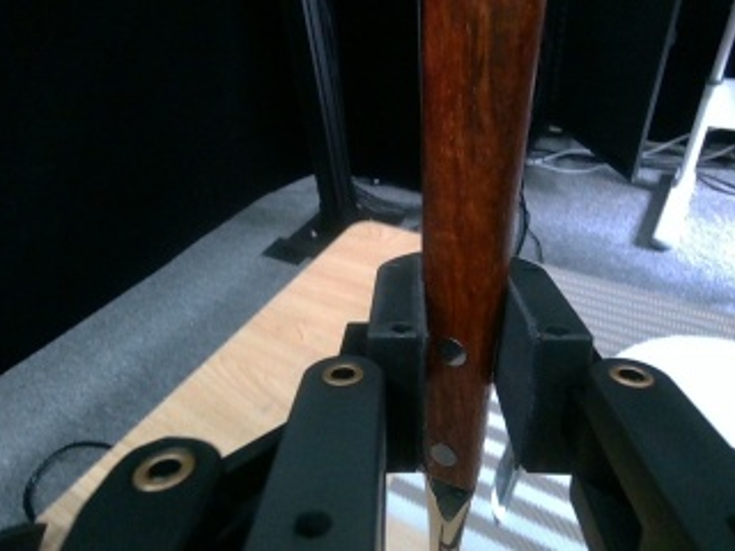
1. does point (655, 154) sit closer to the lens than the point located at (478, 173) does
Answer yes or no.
No.
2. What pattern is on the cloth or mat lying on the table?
Grey and white stripes
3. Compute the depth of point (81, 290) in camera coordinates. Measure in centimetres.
119
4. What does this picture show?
A black gripper holds a utensil by its wooden handle above a light wood table.
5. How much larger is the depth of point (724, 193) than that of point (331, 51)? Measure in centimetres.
31
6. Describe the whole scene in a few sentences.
A black robotic gripper is holding a reddish-brown wooden handle with metal rivets upright between its jaws. Below it is a light wood table with a mat and a white item on it. Behind the table are a grey carpeted floor, black curtains or panels, and some cables.
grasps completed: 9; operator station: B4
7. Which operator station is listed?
B4
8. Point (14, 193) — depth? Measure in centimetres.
102
